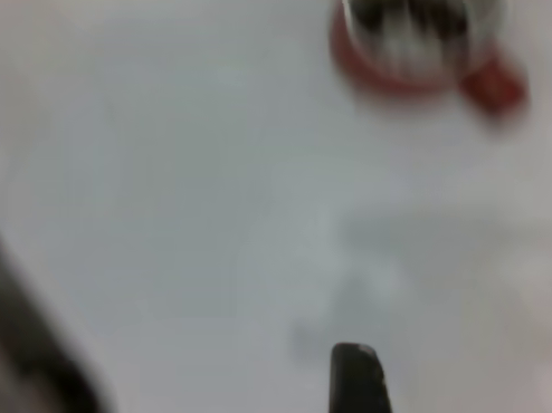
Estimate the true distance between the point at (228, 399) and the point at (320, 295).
8.7 cm
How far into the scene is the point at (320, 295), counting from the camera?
41.9 cm
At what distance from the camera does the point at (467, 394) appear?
41.0 cm
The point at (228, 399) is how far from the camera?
42.4 cm
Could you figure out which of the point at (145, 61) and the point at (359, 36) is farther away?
the point at (145, 61)
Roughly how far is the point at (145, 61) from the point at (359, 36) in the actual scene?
15.9 cm
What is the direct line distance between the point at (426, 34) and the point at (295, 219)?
13.5 cm
